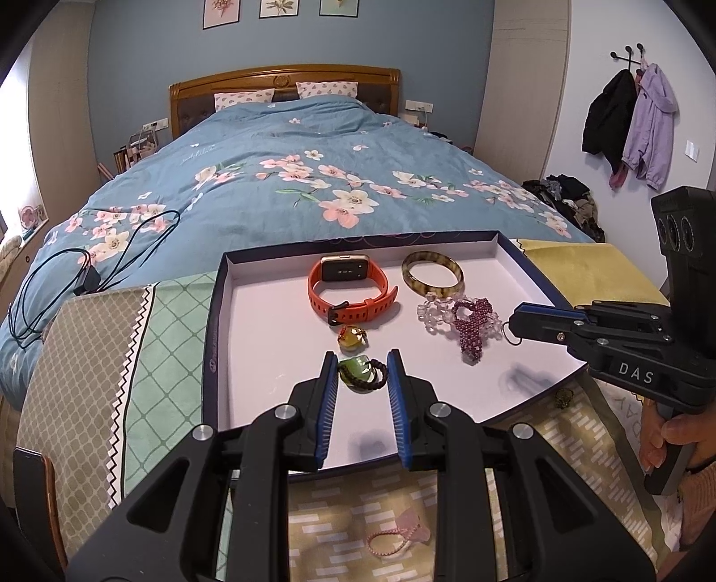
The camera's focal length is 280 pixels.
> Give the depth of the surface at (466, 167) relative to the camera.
95.5 cm
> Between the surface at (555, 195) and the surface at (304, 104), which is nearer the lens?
the surface at (555, 195)
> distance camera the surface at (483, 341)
21.0 cm
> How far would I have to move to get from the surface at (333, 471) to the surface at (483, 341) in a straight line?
15.8 cm
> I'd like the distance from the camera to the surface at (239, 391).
16.2 cm
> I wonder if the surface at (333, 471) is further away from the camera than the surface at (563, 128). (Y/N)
N
